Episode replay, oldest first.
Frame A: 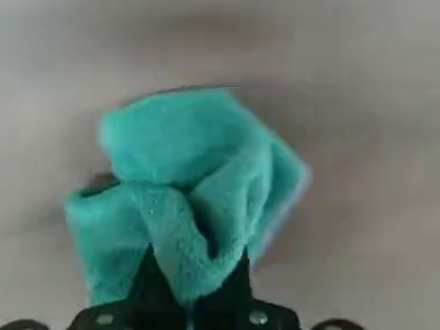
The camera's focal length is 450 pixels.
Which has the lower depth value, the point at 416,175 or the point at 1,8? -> Looks like the point at 1,8.
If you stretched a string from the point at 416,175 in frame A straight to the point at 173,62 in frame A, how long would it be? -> My estimate is 11.3 cm.
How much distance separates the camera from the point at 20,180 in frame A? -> 18.3 cm or so.
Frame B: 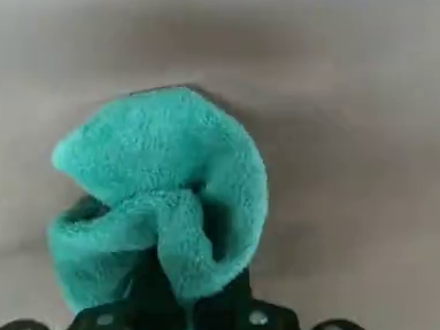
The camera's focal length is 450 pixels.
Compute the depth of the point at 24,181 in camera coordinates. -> It's roughly 17.5 cm from the lens.
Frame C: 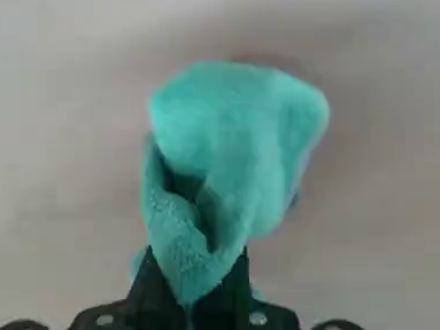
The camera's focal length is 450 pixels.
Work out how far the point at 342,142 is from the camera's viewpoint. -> Estimated at 25.9 cm.
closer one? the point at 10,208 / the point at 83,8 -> Should be the point at 83,8.
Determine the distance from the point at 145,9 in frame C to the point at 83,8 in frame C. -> I get 3.5 cm.
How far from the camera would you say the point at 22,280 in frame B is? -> About 19.6 cm.
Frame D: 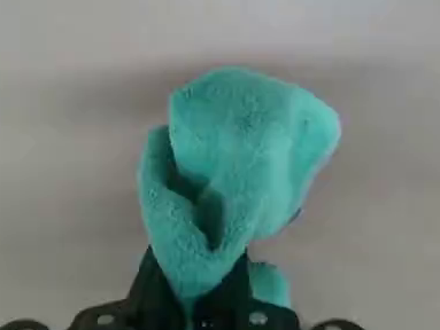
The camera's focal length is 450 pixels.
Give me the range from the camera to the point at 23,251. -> It's roughly 30.7 cm from the lens.
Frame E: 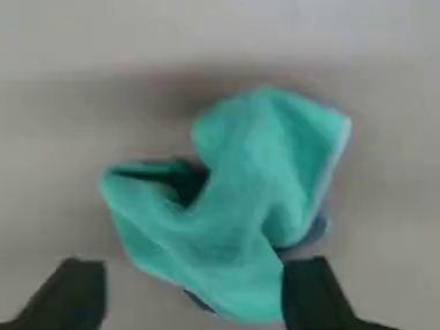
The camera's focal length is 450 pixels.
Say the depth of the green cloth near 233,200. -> 21.1 cm, roughly.
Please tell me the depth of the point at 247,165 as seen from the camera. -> Roughly 20.9 cm from the viewpoint.
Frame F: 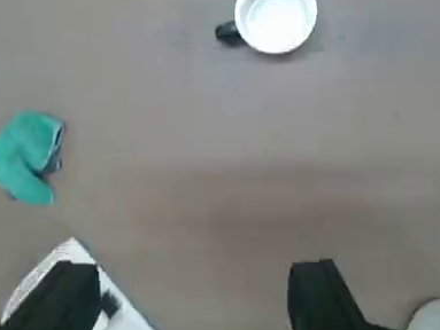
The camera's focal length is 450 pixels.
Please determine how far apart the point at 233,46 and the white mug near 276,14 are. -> Close to 7.1 cm.
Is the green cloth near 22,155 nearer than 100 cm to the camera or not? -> yes
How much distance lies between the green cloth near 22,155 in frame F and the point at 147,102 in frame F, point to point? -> About 19.0 cm apart.
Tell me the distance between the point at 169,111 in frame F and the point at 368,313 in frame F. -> 40.6 cm
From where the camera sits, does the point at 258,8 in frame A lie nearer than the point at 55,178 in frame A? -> yes
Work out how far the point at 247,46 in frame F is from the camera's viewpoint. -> 59.5 cm.
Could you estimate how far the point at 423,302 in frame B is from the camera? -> Somewhere near 20.1 cm.
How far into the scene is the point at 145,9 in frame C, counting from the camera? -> About 23.6 cm.
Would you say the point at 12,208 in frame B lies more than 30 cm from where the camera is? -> no
